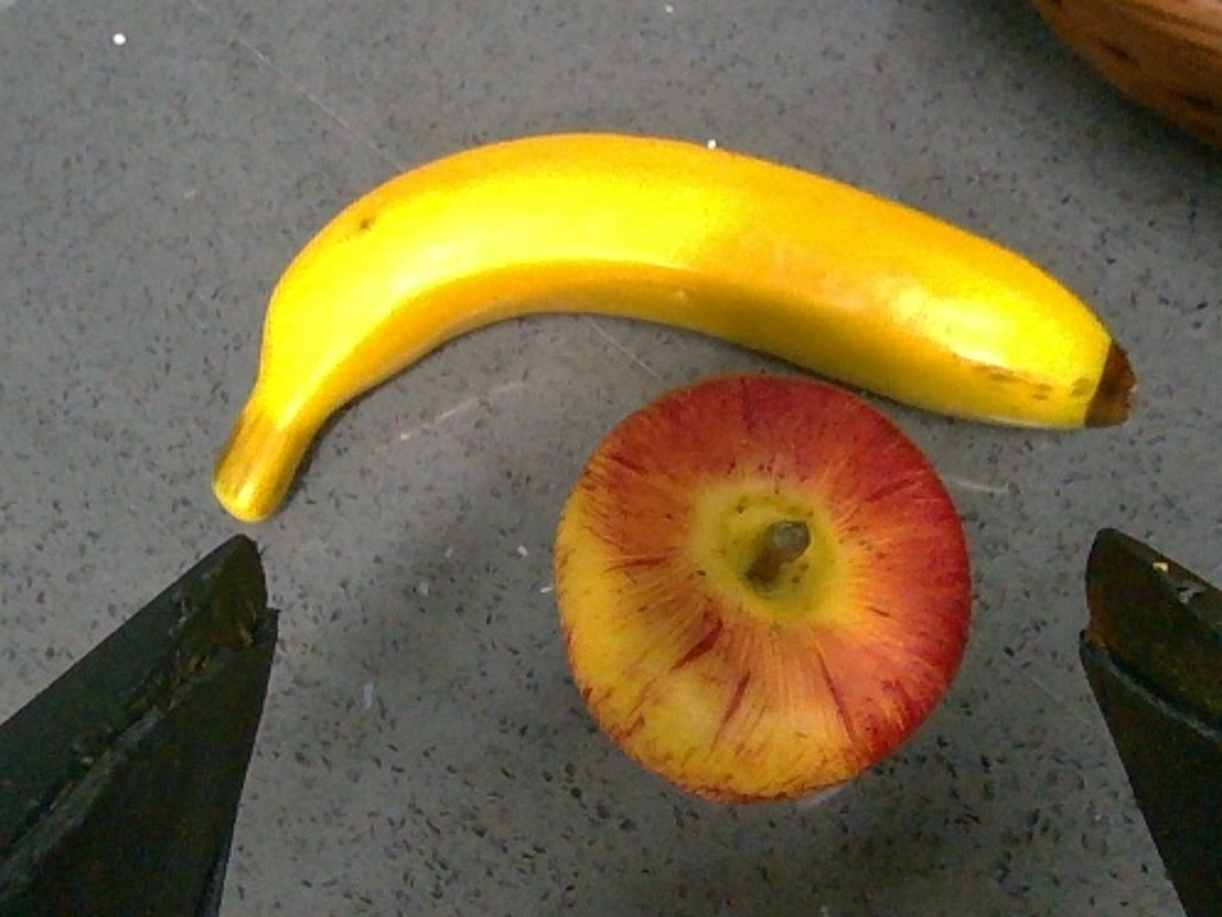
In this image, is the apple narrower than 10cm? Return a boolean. True
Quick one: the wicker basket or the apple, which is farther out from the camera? The wicker basket
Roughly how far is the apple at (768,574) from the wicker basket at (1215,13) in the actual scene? About 13.8cm
